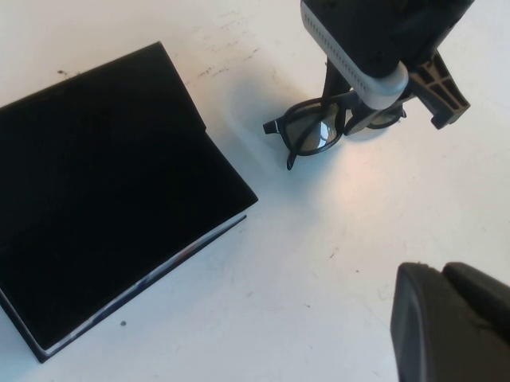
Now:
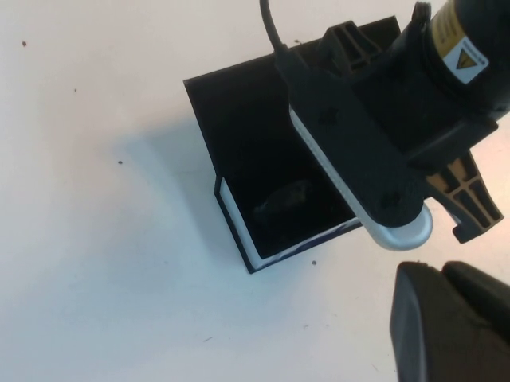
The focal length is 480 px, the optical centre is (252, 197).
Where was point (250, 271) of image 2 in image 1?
[41, 360]
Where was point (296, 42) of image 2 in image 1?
[59, 73]
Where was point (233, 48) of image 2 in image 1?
out of view
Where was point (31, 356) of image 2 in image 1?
out of view
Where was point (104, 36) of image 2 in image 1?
out of view
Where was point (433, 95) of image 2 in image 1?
moved
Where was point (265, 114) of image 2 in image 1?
[19, 171]
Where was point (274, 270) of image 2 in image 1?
[73, 350]
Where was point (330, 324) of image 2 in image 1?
out of view
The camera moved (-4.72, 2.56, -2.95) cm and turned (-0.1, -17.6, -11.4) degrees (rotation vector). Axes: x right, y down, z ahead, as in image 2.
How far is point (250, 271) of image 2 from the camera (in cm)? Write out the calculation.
In image 1: (41, 360)
Lens distortion: small
Corrected for the turn = (41, 360) rotated by (0.1, 17.6, 11.4) degrees = (175, 318)
Disparity in x = 175 − 250 = -75 px
Pixels from centre = 175 − 252 = -77 px
Depth = (focal length × move right − pixels from centre × move ahead) ÷ disparity = (480 × (-4.72) − (-77) × (-2.95)) ÷ (-75) = (-2265.6 − 227.15) ÷ (-75) = -2492.75 ÷ (-75) = 33.2 cm
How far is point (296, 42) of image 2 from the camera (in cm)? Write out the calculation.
In image 1: (59, 73)
Lens distortion: small
Corrected for the turn = (59, 73) rotated by (0.1, 17.6, 11.4) degrees = (241, 60)
Disparity in x = 241 − 296 = -55 px
Pixels from centre = 241 − 252 = -11 px
Depth = (focal length × move right − pixels from centre × move ahead) ÷ disparity = (480 × (-4.72) − (-11) × (-2.95)) ÷ (-55) = (-2265.6 − 32.45) ÷ (-55) = -2298.05 ÷ (-55) = 41.8 cm
